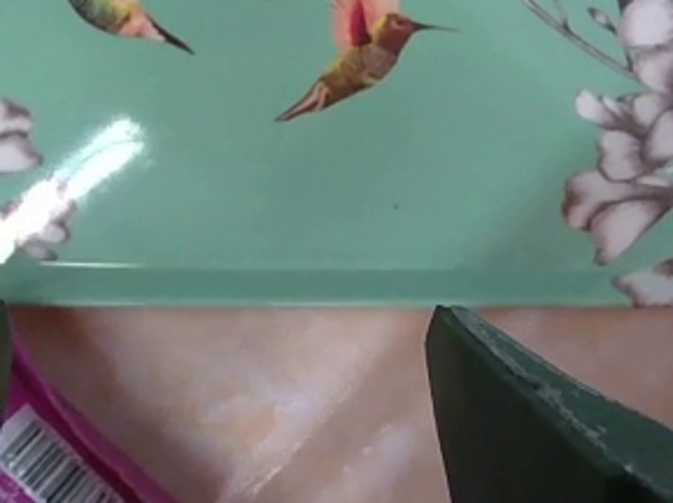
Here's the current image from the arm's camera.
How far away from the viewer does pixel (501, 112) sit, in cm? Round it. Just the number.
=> 33
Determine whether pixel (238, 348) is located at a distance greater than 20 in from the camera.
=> no
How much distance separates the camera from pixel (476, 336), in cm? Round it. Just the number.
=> 13
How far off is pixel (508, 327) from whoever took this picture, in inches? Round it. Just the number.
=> 13
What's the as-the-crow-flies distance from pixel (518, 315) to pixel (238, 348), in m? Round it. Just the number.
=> 0.10
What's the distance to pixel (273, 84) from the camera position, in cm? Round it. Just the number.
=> 32
